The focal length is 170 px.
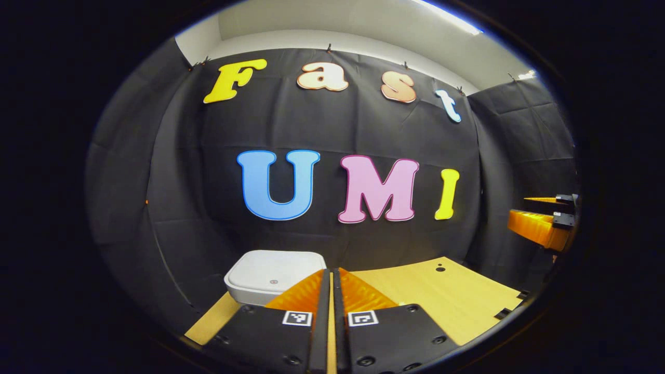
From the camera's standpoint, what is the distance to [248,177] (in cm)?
60.8

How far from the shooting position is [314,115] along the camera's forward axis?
61.7 cm

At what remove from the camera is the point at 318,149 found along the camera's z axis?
0.632 m

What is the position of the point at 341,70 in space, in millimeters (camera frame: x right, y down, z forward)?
(39, -656, 598)

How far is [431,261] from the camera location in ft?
2.494

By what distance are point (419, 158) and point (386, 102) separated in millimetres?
330

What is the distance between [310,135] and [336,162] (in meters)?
0.163

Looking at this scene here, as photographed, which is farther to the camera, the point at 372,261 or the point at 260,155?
the point at 372,261

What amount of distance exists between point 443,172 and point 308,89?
2.589ft

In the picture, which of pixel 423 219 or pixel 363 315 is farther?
pixel 423 219

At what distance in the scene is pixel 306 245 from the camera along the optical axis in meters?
0.684

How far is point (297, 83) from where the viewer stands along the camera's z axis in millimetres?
589

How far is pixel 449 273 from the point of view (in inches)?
23.33

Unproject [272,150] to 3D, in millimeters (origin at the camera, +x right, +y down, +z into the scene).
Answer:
(-241, -185, 614)

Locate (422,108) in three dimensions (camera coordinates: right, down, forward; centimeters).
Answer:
(45.6, -47.6, 65.7)

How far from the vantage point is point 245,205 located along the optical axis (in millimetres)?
622

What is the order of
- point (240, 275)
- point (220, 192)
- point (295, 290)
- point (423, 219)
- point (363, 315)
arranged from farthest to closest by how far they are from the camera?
point (423, 219) → point (220, 192) → point (240, 275) → point (295, 290) → point (363, 315)

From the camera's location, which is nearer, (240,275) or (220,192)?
(240,275)

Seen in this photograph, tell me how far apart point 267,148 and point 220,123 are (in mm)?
287

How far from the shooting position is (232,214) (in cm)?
62.0

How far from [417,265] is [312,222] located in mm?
633

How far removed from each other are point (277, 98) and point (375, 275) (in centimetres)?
102.0

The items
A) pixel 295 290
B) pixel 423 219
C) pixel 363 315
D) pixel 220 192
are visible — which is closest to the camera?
pixel 363 315
